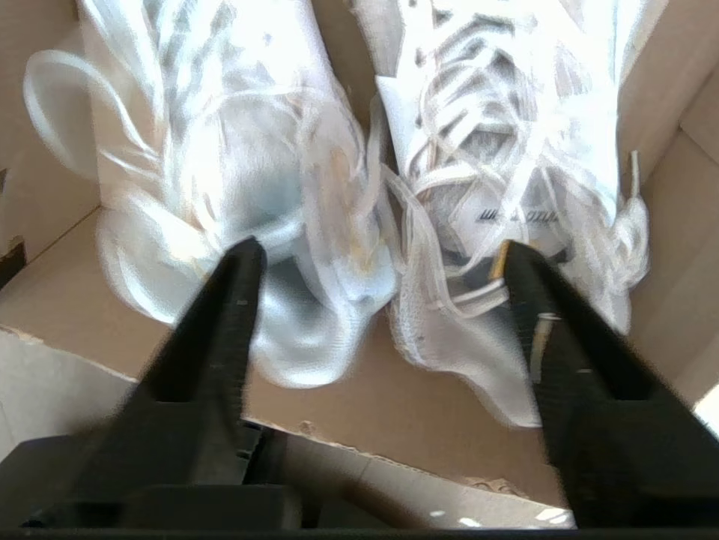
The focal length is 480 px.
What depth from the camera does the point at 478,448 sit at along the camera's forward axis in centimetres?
21.5

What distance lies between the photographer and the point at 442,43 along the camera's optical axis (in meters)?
0.163

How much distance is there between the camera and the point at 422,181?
0.172m

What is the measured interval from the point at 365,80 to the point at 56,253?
0.174 metres

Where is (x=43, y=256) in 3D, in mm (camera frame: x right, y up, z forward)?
(-158, 7, 234)

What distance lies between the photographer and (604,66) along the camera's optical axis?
0.558ft

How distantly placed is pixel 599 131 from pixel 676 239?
0.213 feet

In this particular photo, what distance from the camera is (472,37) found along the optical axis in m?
0.162

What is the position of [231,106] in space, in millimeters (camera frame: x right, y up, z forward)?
(-41, 53, 154)

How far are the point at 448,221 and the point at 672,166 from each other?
0.113 meters

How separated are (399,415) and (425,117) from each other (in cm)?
12.9

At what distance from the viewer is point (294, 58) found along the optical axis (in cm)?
15.6

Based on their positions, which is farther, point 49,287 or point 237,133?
point 49,287

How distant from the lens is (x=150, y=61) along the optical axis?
159 millimetres

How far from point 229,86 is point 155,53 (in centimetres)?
3.0

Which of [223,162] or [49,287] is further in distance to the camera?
[49,287]

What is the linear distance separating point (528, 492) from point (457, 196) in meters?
0.129

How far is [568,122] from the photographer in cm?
17.1

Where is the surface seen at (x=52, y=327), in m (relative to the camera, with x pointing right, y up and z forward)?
(-0.135, -0.025, 0.206)

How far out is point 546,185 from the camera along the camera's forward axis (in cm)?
17.5
